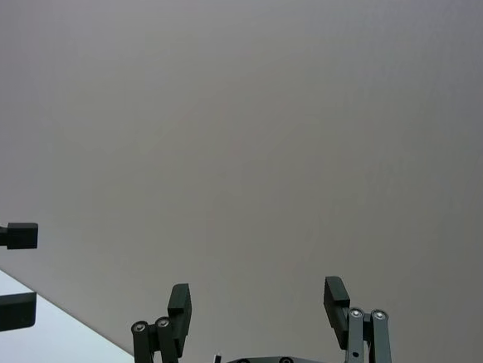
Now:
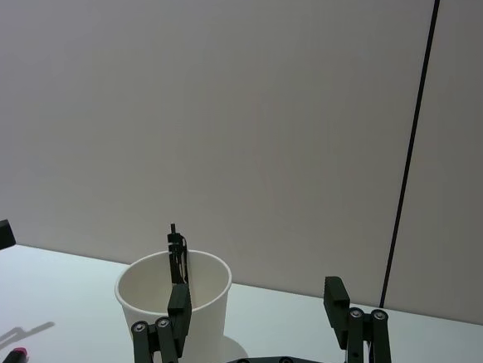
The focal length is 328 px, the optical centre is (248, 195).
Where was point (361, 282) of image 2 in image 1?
out of view
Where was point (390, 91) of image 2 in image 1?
out of view
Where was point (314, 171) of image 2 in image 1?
[415, 333]
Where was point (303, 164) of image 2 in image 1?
[402, 320]
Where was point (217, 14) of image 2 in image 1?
[336, 119]
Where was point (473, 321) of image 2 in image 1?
out of view
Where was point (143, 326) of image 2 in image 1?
on the gripper
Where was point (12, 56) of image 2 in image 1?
[116, 113]
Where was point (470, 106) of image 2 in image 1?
out of view
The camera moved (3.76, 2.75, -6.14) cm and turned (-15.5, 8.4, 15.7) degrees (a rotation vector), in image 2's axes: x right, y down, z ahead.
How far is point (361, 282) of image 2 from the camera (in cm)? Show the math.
In image 1: out of view, so can't triangulate
Estimated depth ~ 38.3 cm
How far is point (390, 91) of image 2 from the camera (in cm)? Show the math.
In image 1: out of view, so can't triangulate
Estimated depth ~ 30.5 cm
